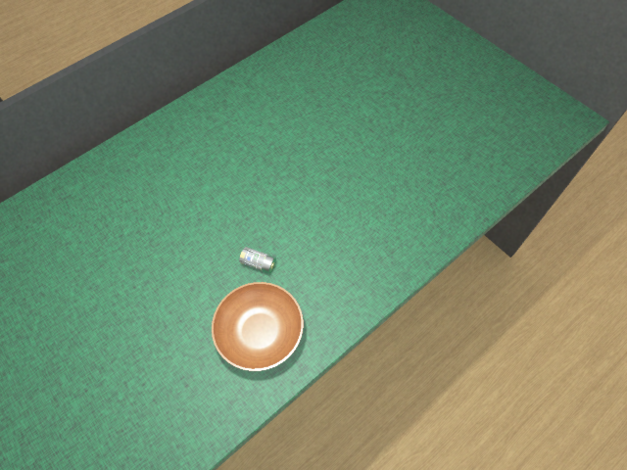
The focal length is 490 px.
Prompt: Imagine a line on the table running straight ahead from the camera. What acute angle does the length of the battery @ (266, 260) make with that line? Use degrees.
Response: 66 degrees

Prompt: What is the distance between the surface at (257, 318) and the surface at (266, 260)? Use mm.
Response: 106 millimetres

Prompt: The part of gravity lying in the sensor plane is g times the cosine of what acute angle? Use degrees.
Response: 62 degrees

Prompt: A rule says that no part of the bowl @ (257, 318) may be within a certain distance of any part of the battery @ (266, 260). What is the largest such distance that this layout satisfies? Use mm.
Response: 33 millimetres

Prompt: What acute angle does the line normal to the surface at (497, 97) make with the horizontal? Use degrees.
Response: 90 degrees

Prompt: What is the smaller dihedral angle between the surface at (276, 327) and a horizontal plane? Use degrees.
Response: 1 degree

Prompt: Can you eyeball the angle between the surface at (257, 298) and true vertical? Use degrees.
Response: 52 degrees

